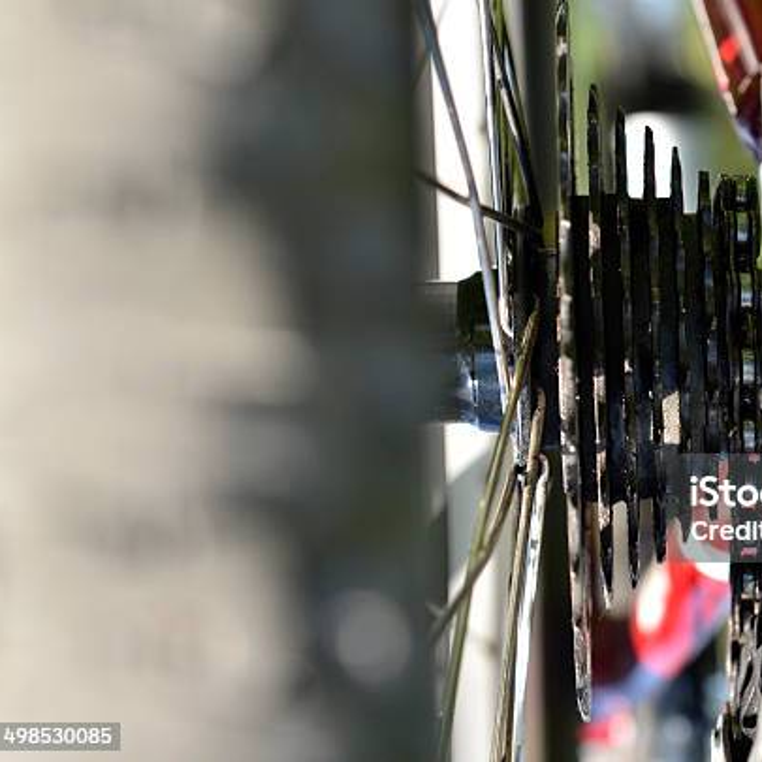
The bicycle wheel spoke near (510,104) is at a depth of 0.277 meters.
